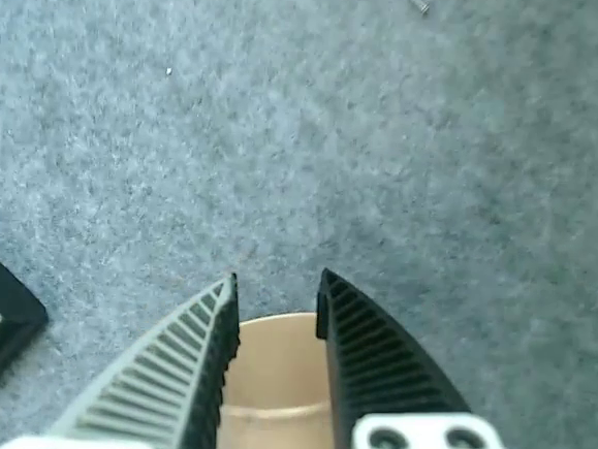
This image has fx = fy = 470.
Depth to the point at [117, 411], please. Tell me briefly. -> 0.084m from the camera.
Are the camera and the point at [174, 405] less than 0.17m apart? Write 1 for yes and 0 for no. -> 1
distance camera the point at [175, 401]
Tell me briefly. -> Somewhere near 0.087m.
Please determine how far apart the point at [175, 401] and the point at [65, 429] are. Tell me briefly. -> Best guess: 0.019m.
